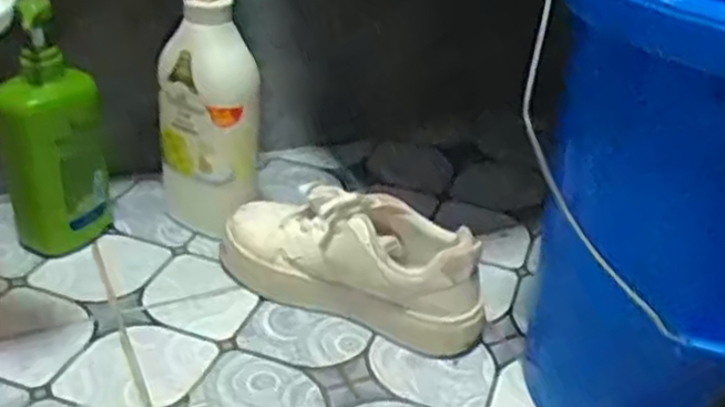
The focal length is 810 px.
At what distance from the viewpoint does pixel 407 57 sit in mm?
1110

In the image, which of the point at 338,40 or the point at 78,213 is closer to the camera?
the point at 78,213

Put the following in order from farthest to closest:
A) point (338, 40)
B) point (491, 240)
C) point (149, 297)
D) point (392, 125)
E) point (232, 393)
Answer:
point (392, 125), point (338, 40), point (491, 240), point (149, 297), point (232, 393)

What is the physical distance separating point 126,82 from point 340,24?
29.1 centimetres

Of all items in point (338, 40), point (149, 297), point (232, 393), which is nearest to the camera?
point (232, 393)

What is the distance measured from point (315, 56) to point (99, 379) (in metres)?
0.508

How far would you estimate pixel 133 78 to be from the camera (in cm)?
84.8

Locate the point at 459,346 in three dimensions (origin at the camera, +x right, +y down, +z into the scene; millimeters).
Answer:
(83, 122, 693)

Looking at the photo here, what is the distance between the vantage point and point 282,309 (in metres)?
0.723

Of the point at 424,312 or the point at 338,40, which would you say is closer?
the point at 424,312

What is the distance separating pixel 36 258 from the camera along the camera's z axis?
2.470ft

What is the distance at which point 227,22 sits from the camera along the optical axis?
29.24 inches

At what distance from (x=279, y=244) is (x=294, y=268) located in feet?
0.090

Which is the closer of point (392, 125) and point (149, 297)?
point (149, 297)

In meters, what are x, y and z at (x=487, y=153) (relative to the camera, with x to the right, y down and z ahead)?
(0.160, -0.064, 1.039)

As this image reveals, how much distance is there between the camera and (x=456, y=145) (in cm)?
107.2

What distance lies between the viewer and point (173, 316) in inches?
27.94

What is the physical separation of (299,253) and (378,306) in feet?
0.274

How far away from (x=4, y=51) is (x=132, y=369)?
0.296 meters

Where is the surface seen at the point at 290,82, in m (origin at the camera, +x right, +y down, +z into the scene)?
(-0.088, -0.148, 0.986)

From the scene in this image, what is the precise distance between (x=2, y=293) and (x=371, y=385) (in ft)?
1.118

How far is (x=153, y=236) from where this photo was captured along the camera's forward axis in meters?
0.815

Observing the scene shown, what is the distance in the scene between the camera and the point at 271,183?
0.905 metres
